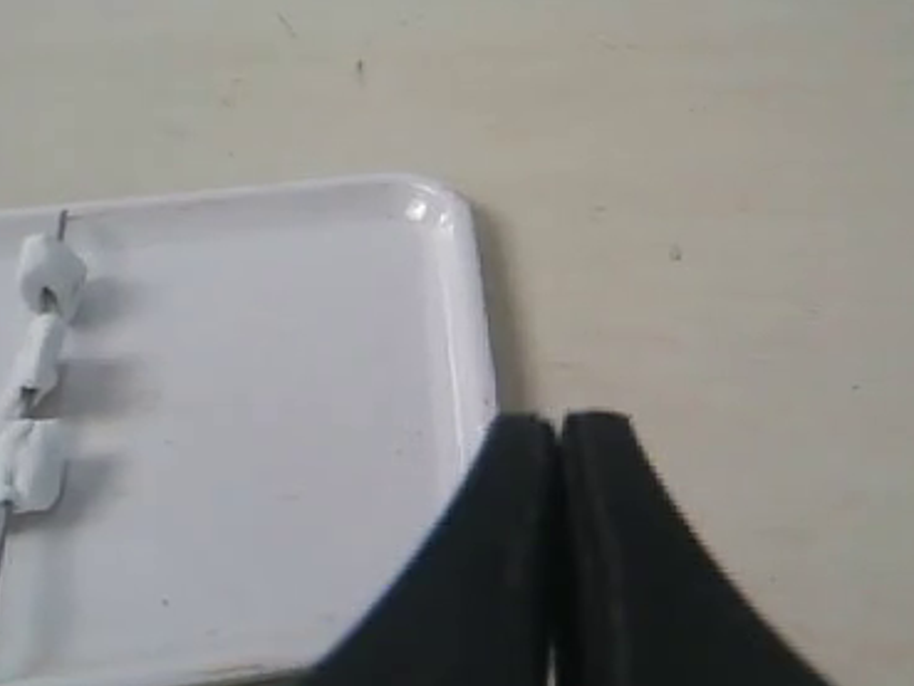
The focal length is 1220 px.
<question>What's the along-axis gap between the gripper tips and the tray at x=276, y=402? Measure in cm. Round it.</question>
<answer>Approx. 21cm</answer>
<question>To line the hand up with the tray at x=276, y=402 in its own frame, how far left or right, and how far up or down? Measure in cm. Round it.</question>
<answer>Left 8cm and down 11cm</answer>
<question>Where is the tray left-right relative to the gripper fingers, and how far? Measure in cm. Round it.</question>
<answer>Left 8cm</answer>
